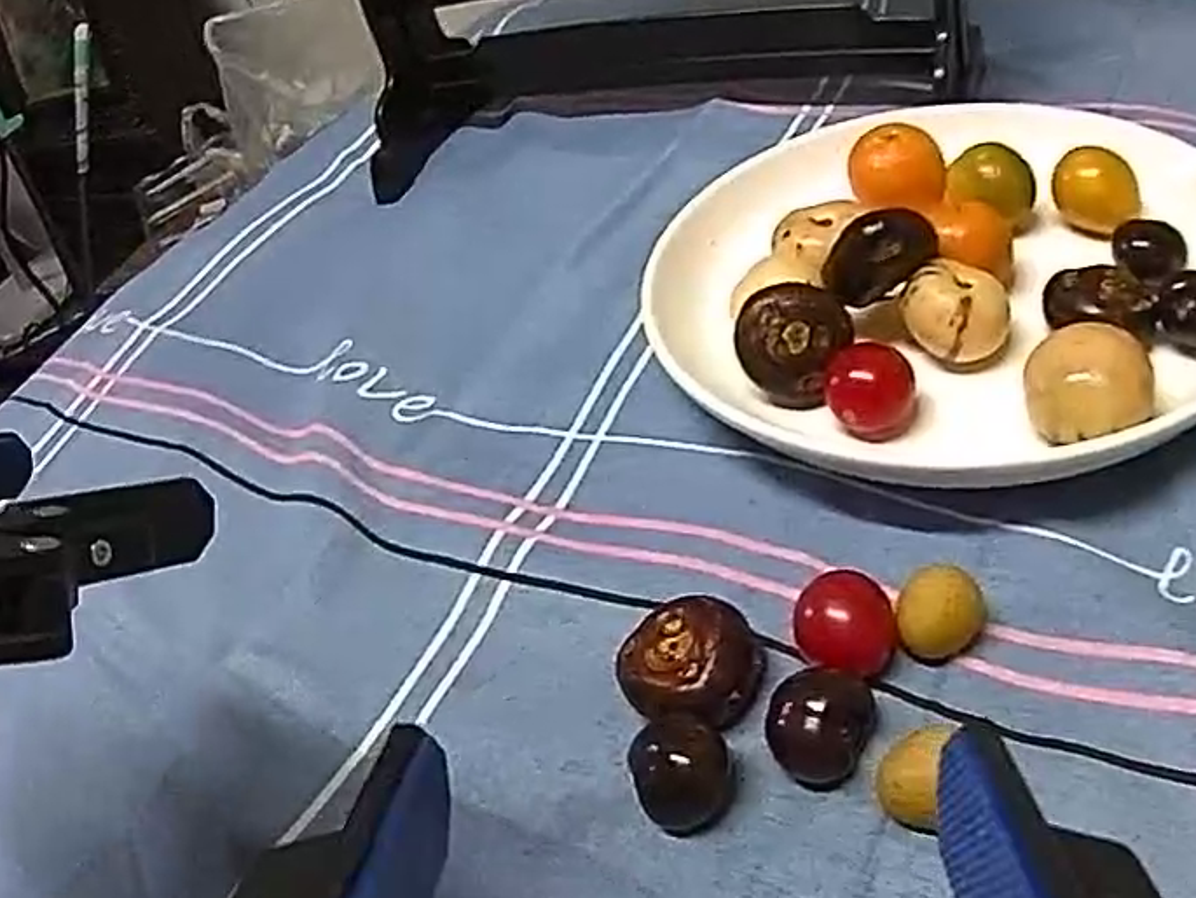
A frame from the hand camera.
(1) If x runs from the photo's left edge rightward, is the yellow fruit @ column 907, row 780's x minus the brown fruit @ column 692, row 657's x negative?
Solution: no
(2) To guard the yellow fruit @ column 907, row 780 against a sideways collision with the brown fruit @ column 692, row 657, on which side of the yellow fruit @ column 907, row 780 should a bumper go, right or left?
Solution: left
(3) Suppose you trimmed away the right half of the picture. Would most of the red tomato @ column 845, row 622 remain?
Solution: no
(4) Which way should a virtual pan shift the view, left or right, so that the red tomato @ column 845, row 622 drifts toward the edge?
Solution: left
